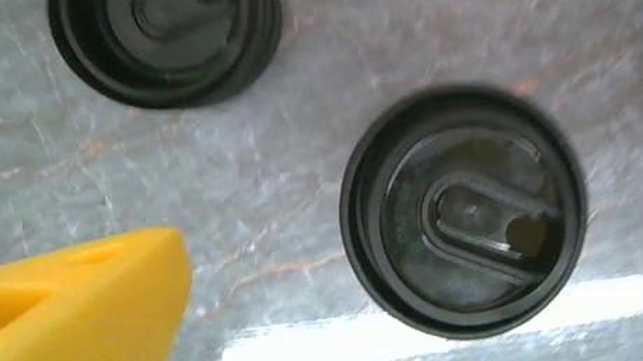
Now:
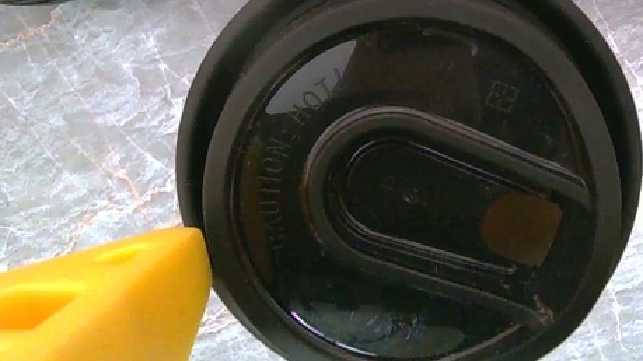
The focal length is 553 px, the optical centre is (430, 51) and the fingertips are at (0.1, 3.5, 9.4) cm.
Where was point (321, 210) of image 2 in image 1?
[427, 222]
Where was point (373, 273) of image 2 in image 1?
[450, 257]
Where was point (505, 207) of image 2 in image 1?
[518, 224]
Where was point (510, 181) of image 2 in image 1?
[521, 210]
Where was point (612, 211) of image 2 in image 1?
[572, 224]
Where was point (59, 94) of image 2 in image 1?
[178, 175]
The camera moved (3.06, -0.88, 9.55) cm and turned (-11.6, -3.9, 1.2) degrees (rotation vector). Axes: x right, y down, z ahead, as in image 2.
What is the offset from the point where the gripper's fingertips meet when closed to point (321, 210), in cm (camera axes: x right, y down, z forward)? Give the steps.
Match in image 1: (427, 222)
Lens distortion: small
With the camera's turn undone = (427, 222) rotated by (11.6, 3.9, -1.2) degrees = (466, 105)
Shift in x = 466 − 321 = 145 px
Pixels from centre = 466 − 430 = 36 px
Depth = (focal length × move right − pixels from centre × move ahead) ÷ shift = (553 × 3.06 − 36 × 9.55) ÷ 145 = (1692.18 − 343.8) ÷ 145 = 1348.38 ÷ 145 = 9.3 cm
Right of the camera = (x − centre x) × depth ÷ focal length = (321 − 430) × 9.3 ÷ 553 = -1.8 cm
Down from the camera = (y − centre y) × depth ÷ focal length = (210 − 51) × 9.3 ÷ 553 = 2.7 cm
From the fingertips = (right, down, depth) − fingertips = (-1.8, 2.7, 9.3) − (0.1, 3.5, 9.4) = (-1.9, -0.8, -0.1) cm
Between the fingers? yes
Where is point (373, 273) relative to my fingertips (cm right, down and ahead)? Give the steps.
Match in image 1: (450, 257)
Lens distortion: small
With the camera's turn undone = (450, 257) rotated by (11.6, 3.9, -1.2) degrees = (489, 137)
Shift in y = 137 − 273 = -136 px
Pixels from centre = 137 − 51 = 86 px
Depth = (focal length × move down − pixels from centre × move ahead) ÷ shift = (553 × (-0.88) − 86 × 9.55) ÷ (-136) = (-486.64 − 821.3) ÷ (-136) = -1307.94 ÷ (-136) = 9.6 cm
Right of the camera = (x − centre x) × depth ÷ focal length = (373 − 430) × 9.6 ÷ 553 = -1.0 cm
Down from the camera = (y − centre y) × depth ÷ focal length = (273 − 51) × 9.6 ÷ 553 = 3.9 cm
From the fingertips = (right, down, depth) − fingertips = (-1.0, 3.9, 9.6) − (0.1, 3.5, 9.4) = (-1.1, 0.4, 0.2) cm
Between the fingers? yes
